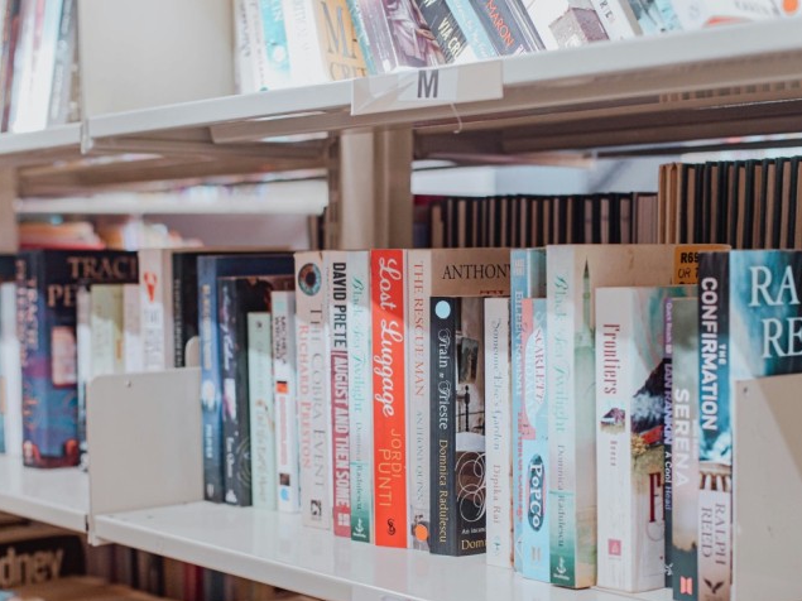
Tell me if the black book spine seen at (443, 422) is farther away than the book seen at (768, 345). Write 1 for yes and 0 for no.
1

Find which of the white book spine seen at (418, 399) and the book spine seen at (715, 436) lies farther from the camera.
white book spine

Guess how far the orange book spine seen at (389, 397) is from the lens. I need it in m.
1.4

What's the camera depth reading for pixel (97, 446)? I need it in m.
1.6

